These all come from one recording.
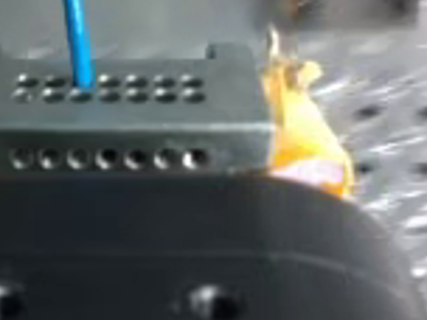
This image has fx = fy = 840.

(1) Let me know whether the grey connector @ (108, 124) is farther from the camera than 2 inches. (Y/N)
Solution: Y
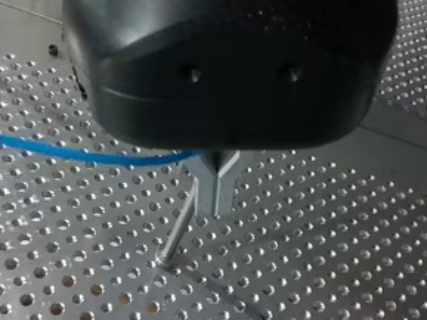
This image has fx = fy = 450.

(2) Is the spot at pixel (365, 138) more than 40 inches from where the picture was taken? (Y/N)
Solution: N
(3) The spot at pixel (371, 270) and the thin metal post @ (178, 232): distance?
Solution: My estimate is 7.0 inches.
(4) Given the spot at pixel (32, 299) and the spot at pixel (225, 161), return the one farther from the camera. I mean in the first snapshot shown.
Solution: Probably the spot at pixel (225, 161).
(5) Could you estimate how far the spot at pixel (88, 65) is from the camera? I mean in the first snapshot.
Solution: 4.6 inches, roughly.
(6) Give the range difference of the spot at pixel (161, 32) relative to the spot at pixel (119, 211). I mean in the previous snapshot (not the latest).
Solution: Looks like 8.5 inches.
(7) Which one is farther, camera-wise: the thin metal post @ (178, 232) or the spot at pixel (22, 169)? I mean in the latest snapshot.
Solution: The spot at pixel (22, 169) is the more distant one.
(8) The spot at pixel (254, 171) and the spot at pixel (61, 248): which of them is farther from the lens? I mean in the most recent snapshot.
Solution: The spot at pixel (254, 171) is farther.
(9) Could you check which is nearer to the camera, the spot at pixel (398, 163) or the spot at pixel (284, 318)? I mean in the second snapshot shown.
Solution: The spot at pixel (284, 318) is nearer.
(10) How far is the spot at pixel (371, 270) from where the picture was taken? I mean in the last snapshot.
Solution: Roughly 14.8 inches from the viewpoint.
